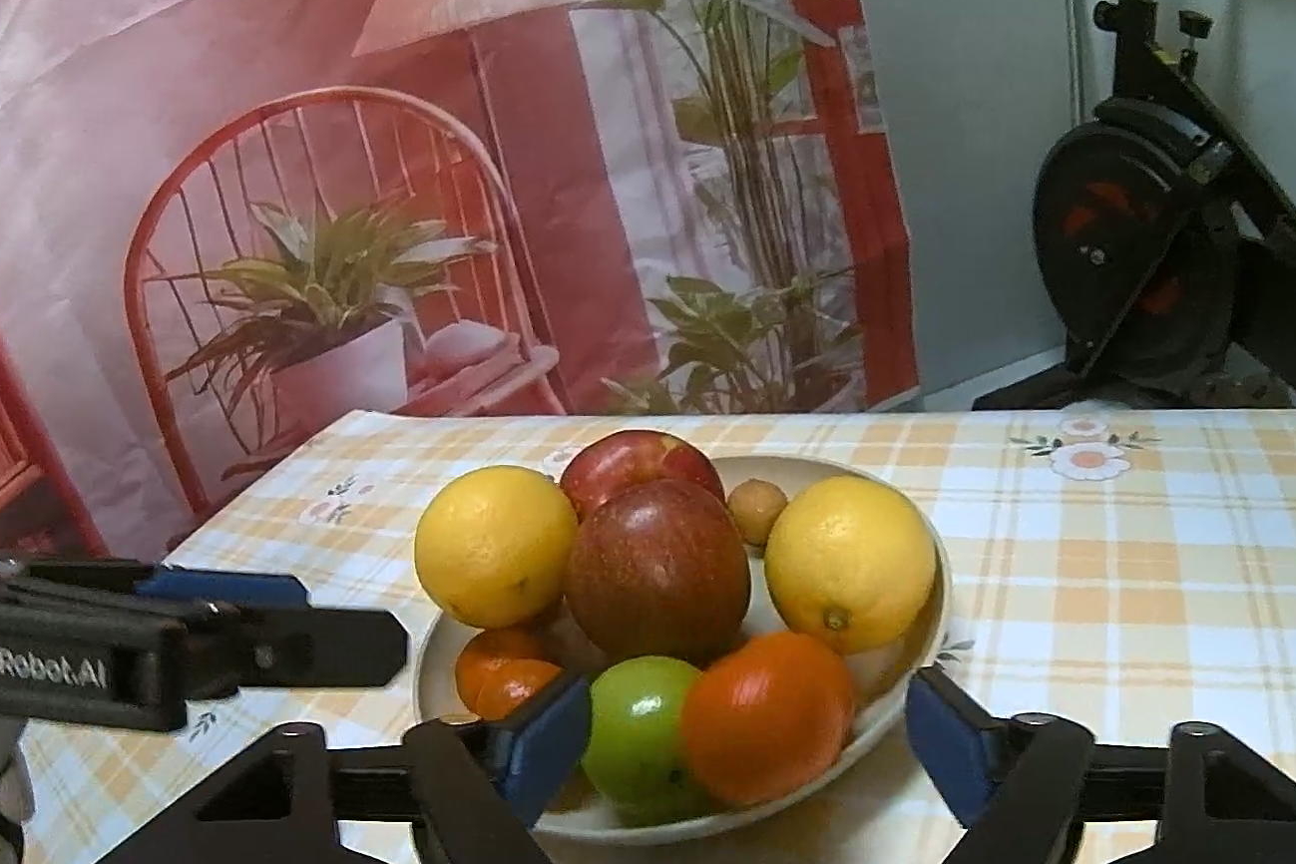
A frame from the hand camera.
> Working leftmost-first in the camera view, which should be grasped before the other, the yellow lemon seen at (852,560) or the green fruit seen at (636,704)?
The green fruit
> If the camera were pointing due north, would the yellow lemon be west or east of the green fruit seen at (636,704)?
East
> If you slide a sheet of paper down over the printed photo from its top edge, which of the yellow lemon or the tangerine seen at (769,713) gets hidden first?
The yellow lemon
